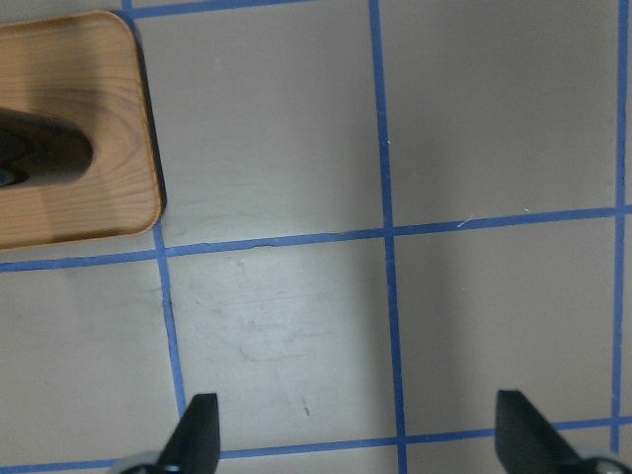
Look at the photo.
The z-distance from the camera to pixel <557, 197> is 473 mm.
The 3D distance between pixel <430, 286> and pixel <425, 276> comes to 13 mm.
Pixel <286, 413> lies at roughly 512 mm from the camera.
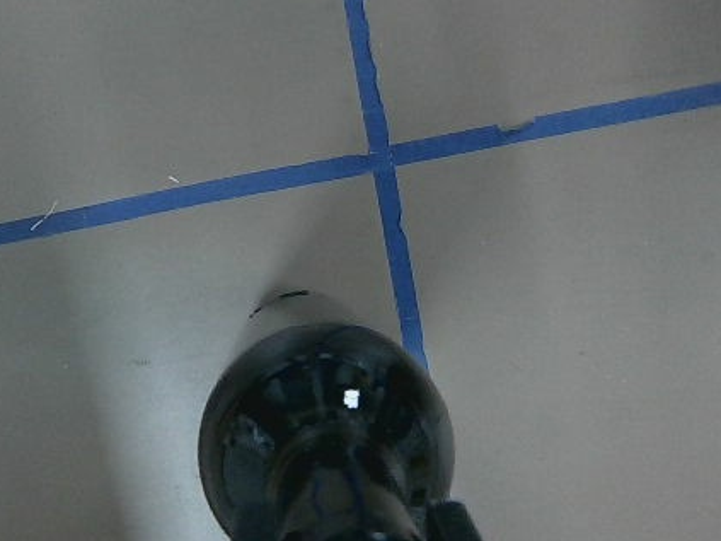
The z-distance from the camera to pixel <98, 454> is 376 mm.
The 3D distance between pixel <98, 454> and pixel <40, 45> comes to 197 mm.
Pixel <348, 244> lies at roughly 369 mm from the camera.
